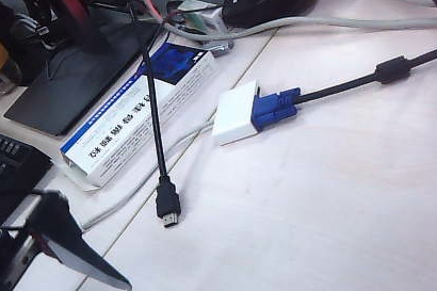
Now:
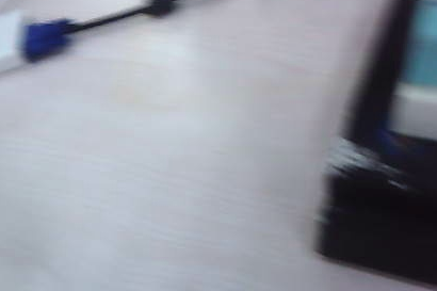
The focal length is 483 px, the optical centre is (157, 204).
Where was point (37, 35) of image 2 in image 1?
[271, 106]
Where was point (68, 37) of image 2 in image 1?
[300, 107]
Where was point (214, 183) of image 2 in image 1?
out of view
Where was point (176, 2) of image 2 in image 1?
[412, 68]
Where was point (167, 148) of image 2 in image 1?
[397, 225]
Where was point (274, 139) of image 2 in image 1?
out of view
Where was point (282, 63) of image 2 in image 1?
out of view
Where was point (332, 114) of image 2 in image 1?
out of view
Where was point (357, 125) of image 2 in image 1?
out of view
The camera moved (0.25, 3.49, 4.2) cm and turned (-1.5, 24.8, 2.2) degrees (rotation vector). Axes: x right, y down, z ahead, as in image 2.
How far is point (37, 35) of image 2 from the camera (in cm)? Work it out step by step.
In image 1: (271, 106)
Lens distortion: small
Corrected for the turn = (271, 106) rotated by (1.5, -24.8, -2.2) degrees = (54, 93)
Shift in y = 93 − 35 = 58 px
Pixels from centre = 93 − 204 = -111 px
Depth = (focal length × move down − pixels from centre × move ahead) / shift = (483 × 3.49 − (-111) × 4.2) / 58 = (1685.67 − (-466.2)) / 58 = 2151.87 / 58 = 37.1 cm
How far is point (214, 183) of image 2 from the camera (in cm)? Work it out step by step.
In image 1: out of view, so can't triangulate
Depth ≈ 26.5 cm
